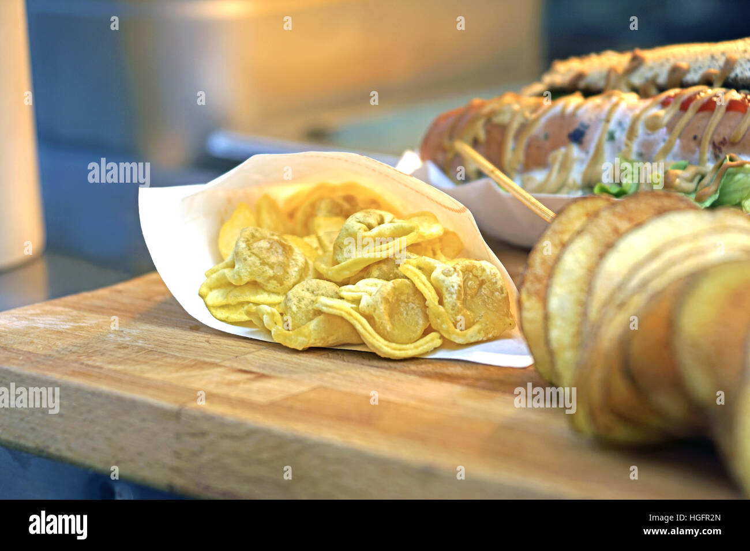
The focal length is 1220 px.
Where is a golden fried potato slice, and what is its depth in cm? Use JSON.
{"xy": [584, 267], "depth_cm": 35.5}
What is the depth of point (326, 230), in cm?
44.6
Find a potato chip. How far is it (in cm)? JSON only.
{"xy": [375, 241], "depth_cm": 41.2}
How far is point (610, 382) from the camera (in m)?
0.32
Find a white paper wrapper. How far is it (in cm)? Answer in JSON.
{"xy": [217, 200], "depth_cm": 46.3}
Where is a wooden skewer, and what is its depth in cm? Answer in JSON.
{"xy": [504, 181], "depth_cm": 46.4}
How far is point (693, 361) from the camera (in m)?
0.32
